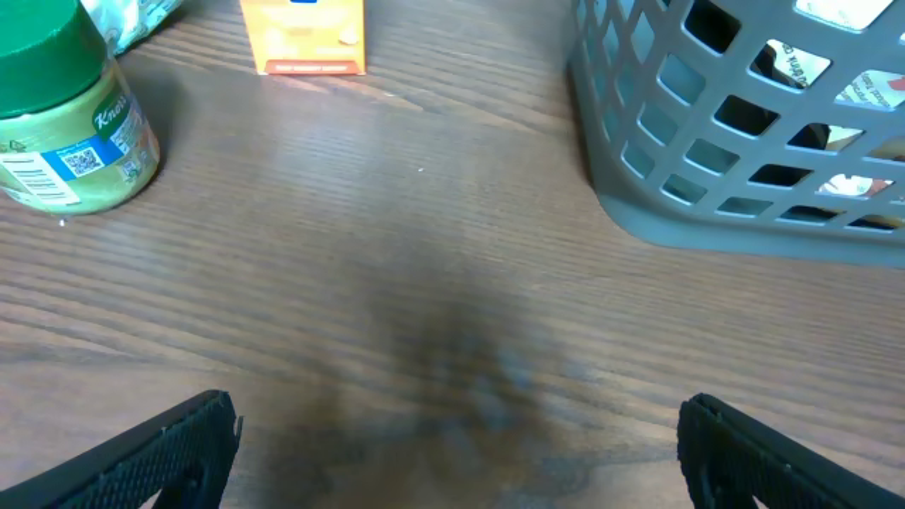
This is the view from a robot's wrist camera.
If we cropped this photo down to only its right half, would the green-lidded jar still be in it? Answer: no
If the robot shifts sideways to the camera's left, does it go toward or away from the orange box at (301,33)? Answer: toward
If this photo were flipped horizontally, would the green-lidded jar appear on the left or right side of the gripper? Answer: right
